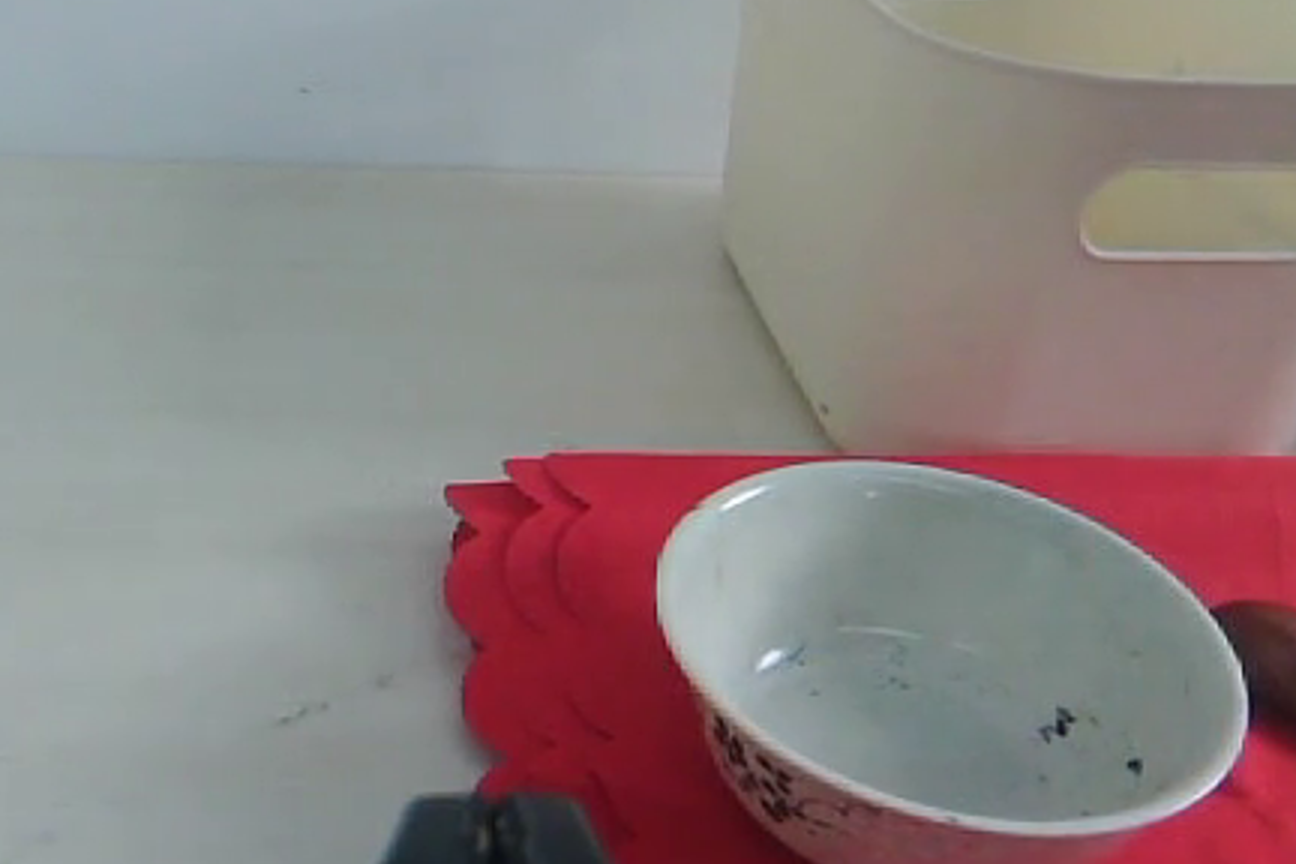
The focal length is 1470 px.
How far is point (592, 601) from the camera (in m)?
0.390
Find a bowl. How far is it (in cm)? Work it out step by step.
Location: (958, 688)
Opposite edges: (720, 772), (1149, 557)
Size in pixels = sqrt((1149 - 720)^2 + (772 - 557)^2) = 480 px
Real size: about 10.9 cm
Distance from the camera = focal length * real size / size in pixels = 1470 * 10.9 / 480 = 33.4 cm
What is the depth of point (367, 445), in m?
0.468
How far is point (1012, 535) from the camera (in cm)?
34.9
